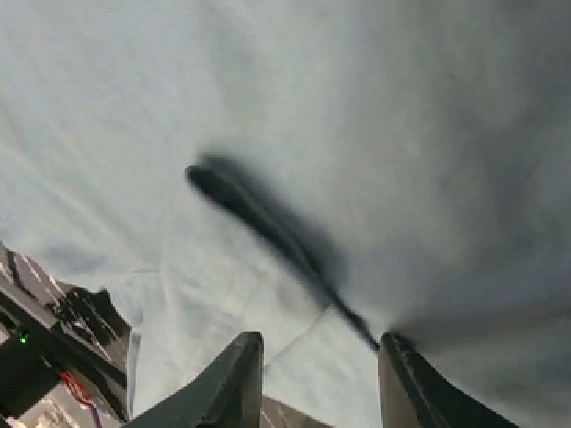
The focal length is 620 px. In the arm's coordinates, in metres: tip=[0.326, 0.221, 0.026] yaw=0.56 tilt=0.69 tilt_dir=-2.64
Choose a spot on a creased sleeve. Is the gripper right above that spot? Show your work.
Creased sleeve: pixel (290, 242)
Going straight down, the gripper lands at: (355, 307)
Offset right in the picture ≈ -0.019 m
Offset up in the picture ≈ 0.012 m
Picture right, in the arm's axes = (cos(yaw), sin(yaw)) = (cos(0.56), sin(0.56)) = (0.847, 0.531)
Picture up, in the arm's axes = (-sin(yaw), cos(yaw)) = (-0.531, 0.847)
Move = offset right × picture right + offset up × picture up = -0.019 × (0.847, 0.531) + 0.012 × (-0.531, 0.847) = (-0.022, 0.000) m
New position = tip + move = (0.326, 0.221) + (-0.022, 0.000) = (0.304, 0.221) m
Length of the move = √((-0.022)² + 0.000²) = 0.022 m
Lined up (within 0.02 m)? 0.022 ≥ 0.02, so no
